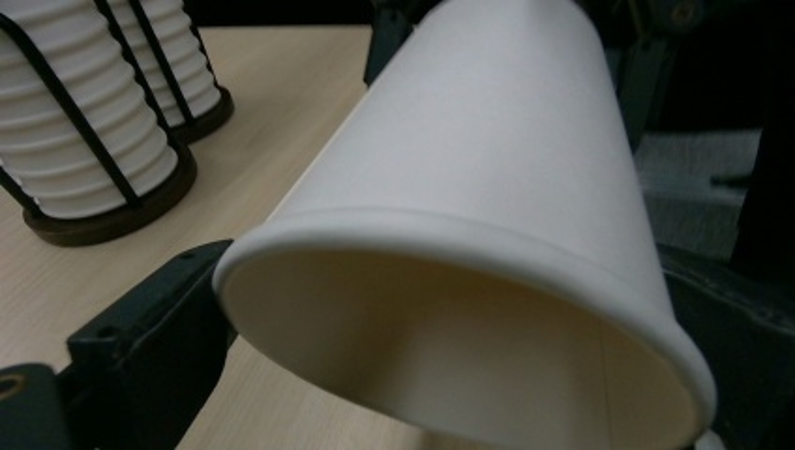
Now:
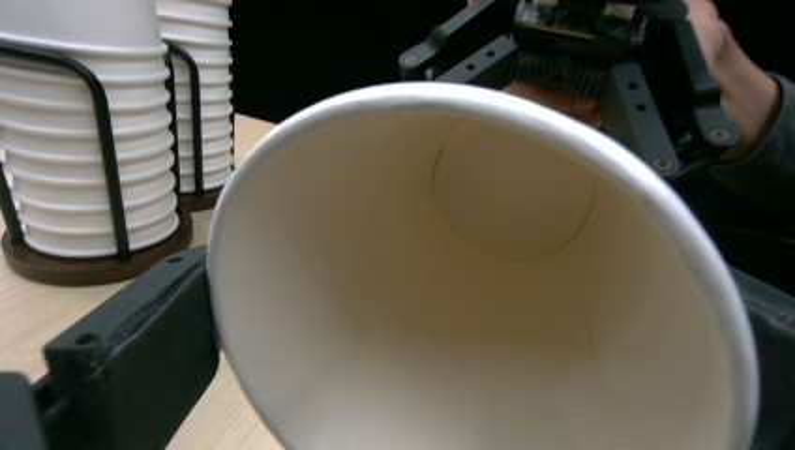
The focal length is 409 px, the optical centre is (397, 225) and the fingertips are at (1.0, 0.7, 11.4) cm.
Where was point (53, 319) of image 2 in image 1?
[93, 277]
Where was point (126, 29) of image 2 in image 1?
out of view
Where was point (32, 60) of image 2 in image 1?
out of view
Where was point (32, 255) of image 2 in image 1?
[54, 224]
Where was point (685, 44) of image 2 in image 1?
out of view
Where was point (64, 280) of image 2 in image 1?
[91, 239]
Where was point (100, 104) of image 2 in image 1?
[29, 49]
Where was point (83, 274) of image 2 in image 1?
[106, 229]
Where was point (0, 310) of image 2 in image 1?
[48, 278]
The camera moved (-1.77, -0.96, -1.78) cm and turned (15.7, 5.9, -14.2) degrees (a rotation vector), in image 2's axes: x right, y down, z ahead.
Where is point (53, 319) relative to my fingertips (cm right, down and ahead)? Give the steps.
Match in image 1: (93, 277)
Lens distortion: small
Corrected for the turn = (93, 277) rotated by (-15.7, -5.9, 14.2) degrees = (-16, 311)
Disparity in x = -16 − 53 = -69 px
Pixels from centre = -16 − 397 = -413 px
Depth = (focal length × move right − pixels from centre × move ahead) ÷ disparity = (409 × (-1.77) − (-413) × (-1.78)) ÷ (-69) = (-723.93 − 735.14) ÷ (-69) = -1459.07 ÷ (-69) = 21.1 cm
Right of the camera ≈ -18.0 cm
Down from the camera ≈ 5.0 cm
From the fingertips = (right, down, depth) − fingertips = (-18.0, 5.0, 21.1) − (1.0, 0.7, 11.4) = (-19.0, 4.3, 9.7) cm
Between the fingers? no
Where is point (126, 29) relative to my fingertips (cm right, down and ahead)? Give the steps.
Match in image 1: out of view, so can't triangulate
Depth by eye ≈ 21.2 cm
Right of the camera ≈ -14.2 cm
Down from the camera ≈ -10.3 cm
From the fingertips = (right, down, depth) − fingertips = (-14.2, -10.3, 21.2) − (1.0, 0.7, 11.4) = (-15.2, -11.0, 9.8) cm
Between the fingers? no
